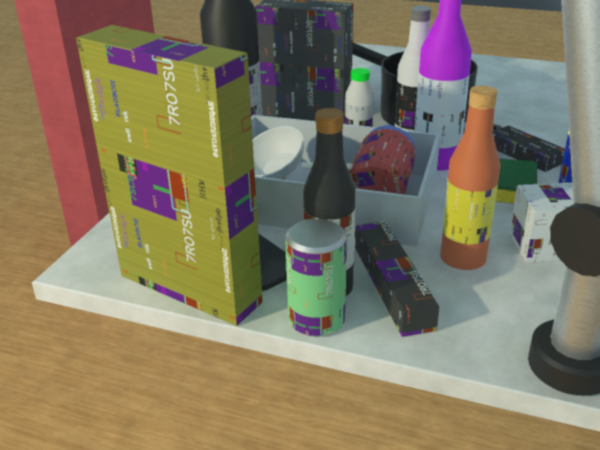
Operator: How far off is the bottle at column 359, row 99 from whoever took this picture? Report lengths in feet. Digits only.
Robot: 3.8
Operator: Is the distance from the camera to the jar at column 384, row 160 smaller than the distance from the camera to the box at column 304, row 56? Return a boolean.
Robot: True
Operator: Check if the spot at column 588, row 432 is closer to camera than the spot at column 371, row 201. Return a boolean.
Robot: False
